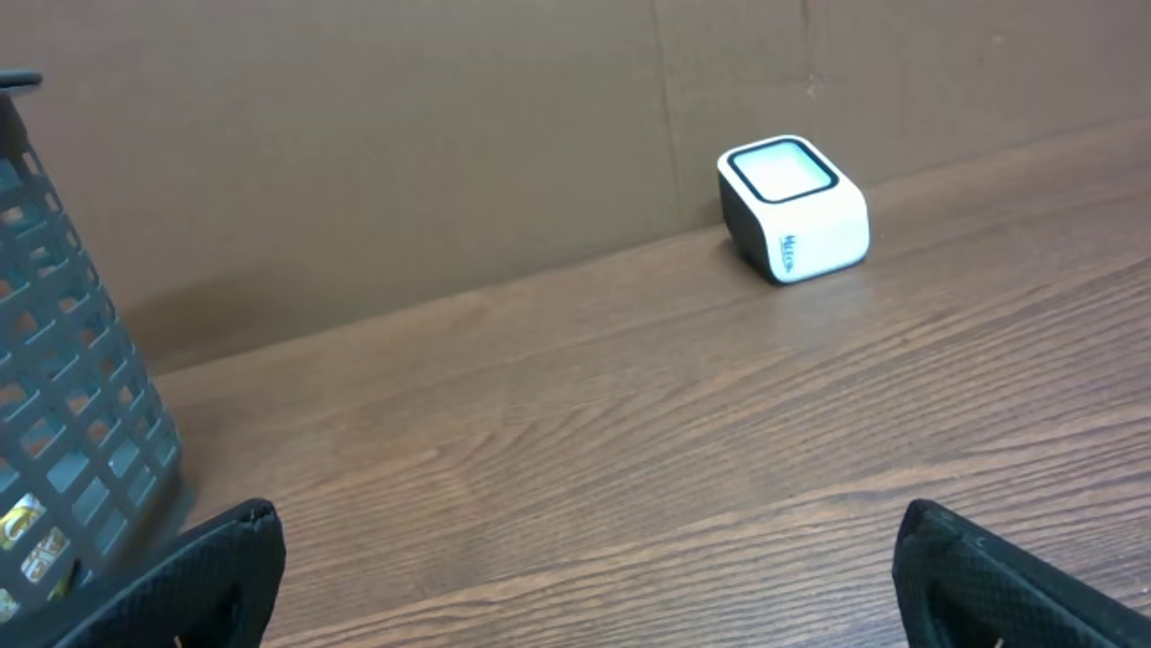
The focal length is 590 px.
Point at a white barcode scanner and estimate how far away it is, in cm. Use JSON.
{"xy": [794, 200], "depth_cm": 47.7}
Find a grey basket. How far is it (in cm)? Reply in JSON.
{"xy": [90, 440], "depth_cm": 32.0}
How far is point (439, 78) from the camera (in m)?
0.551
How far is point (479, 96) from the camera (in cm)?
56.1
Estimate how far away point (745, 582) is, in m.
0.268
